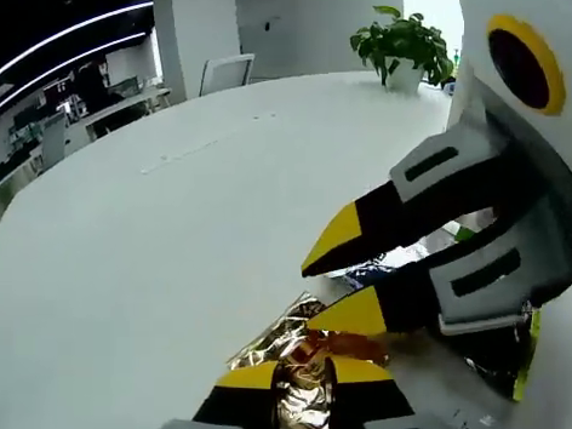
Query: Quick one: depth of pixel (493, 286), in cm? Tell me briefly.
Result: Pixel (493, 286) sits 6.0 cm from the camera.
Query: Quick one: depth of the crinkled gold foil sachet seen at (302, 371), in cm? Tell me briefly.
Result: The crinkled gold foil sachet seen at (302, 371) sits 11.1 cm from the camera.
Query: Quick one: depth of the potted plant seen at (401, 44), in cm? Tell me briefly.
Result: The potted plant seen at (401, 44) sits 63.6 cm from the camera.
